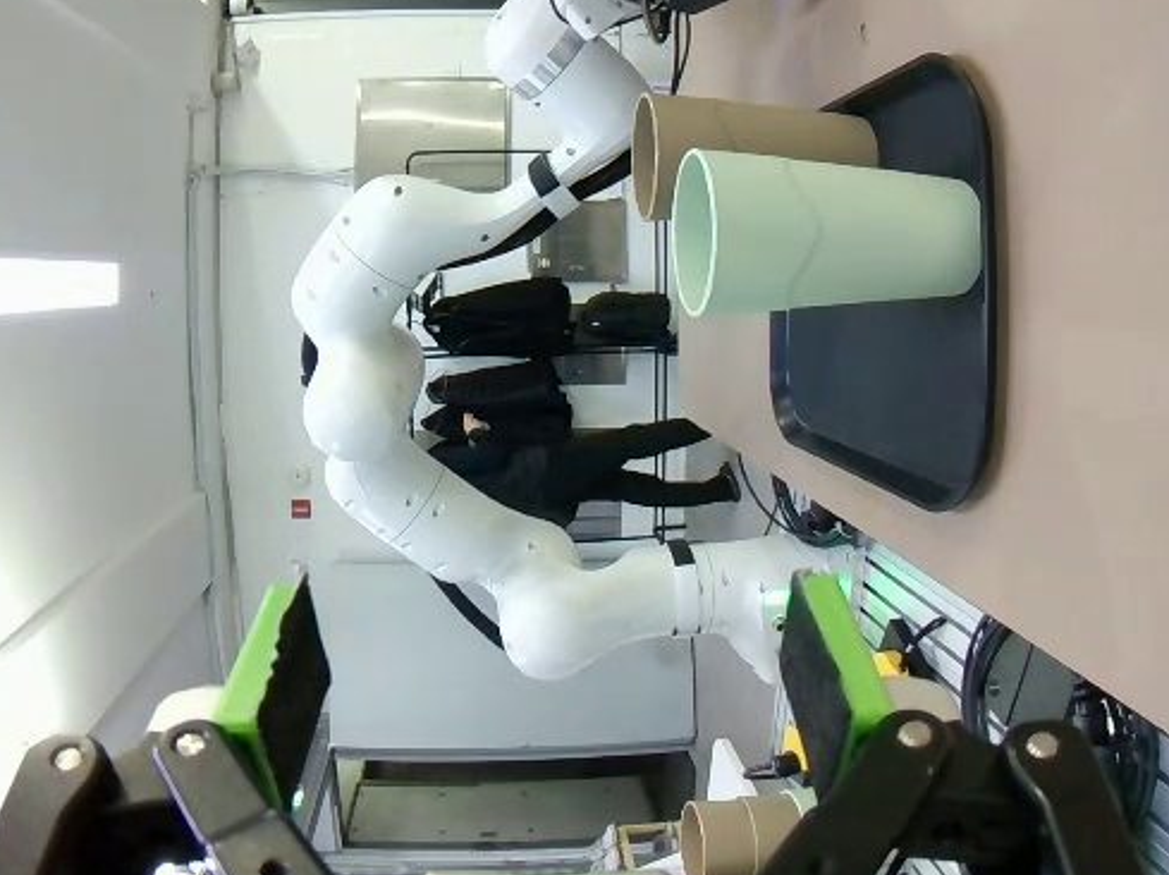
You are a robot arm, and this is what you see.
Measured from the mint cup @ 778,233, is the black tray @ 878,386 up or down in the camera frame?
=> Down.
Would a 10 cm gap between the fingers be wide enough for the mint cup? True or false?
=> True.
Which lateral direction should the black tray @ 878,386 be displaced in so that it is horizontally centred in the frame, the camera remaining stationary?
=> Left.
which way would the mint cup have to go, left or right, to be in the middle of the frame horizontally?
=> Left.
